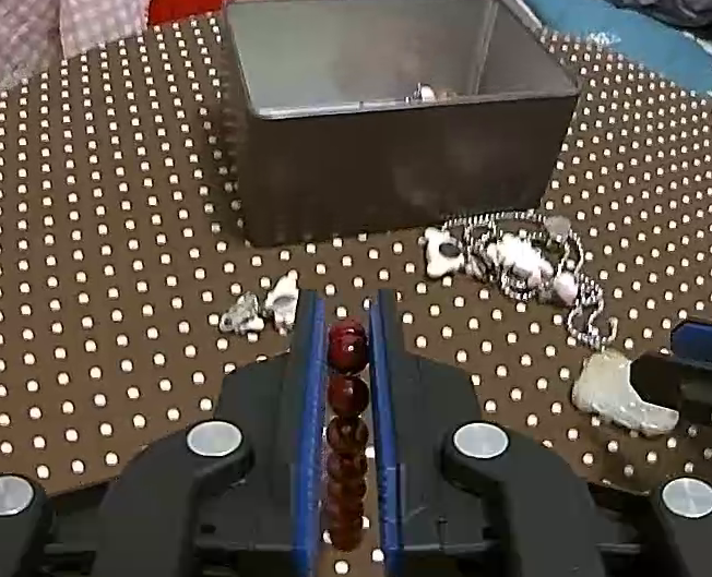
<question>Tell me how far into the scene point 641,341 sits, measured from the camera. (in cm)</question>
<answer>26.6 centimetres.</answer>
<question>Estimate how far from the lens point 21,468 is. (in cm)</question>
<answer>19.8 centimetres.</answer>
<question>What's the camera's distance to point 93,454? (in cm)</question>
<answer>20.7 centimetres.</answer>
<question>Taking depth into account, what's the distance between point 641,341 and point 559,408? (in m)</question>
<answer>0.053 metres.</answer>
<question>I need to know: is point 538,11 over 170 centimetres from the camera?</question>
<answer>No.</answer>
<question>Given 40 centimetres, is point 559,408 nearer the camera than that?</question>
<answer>Yes.</answer>
